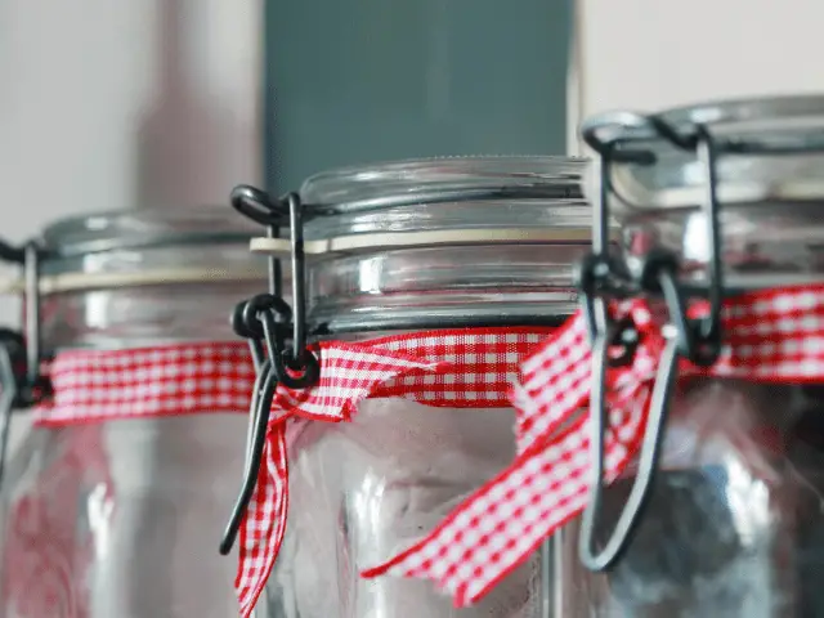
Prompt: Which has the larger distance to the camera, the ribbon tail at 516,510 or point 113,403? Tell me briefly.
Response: Probably point 113,403.

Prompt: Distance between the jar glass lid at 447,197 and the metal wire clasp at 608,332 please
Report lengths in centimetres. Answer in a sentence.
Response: I get 6.1 centimetres.

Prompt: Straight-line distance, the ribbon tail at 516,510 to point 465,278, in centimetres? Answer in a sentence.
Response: The distance is about 6.1 centimetres.

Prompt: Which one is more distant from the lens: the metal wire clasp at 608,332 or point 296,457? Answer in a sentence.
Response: Point 296,457 lies farther out.

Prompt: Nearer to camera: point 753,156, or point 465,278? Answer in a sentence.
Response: Pretty sure it's point 753,156.

